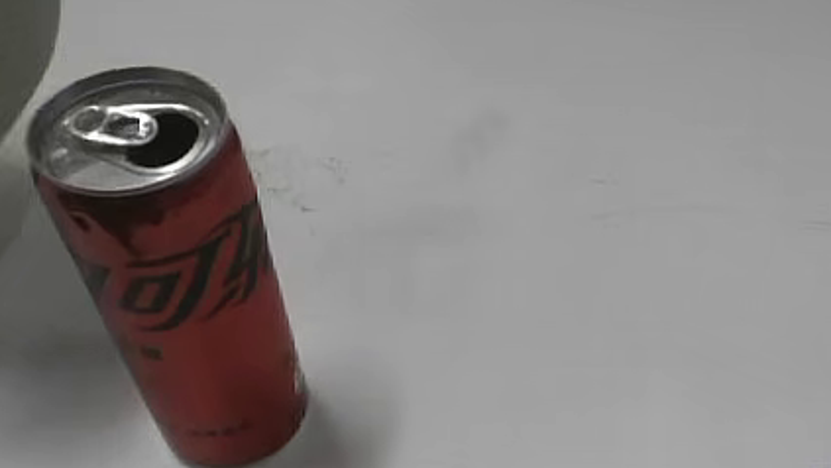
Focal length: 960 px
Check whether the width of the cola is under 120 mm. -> Yes.
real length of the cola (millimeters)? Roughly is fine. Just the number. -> 143
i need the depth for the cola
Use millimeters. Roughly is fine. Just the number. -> 280
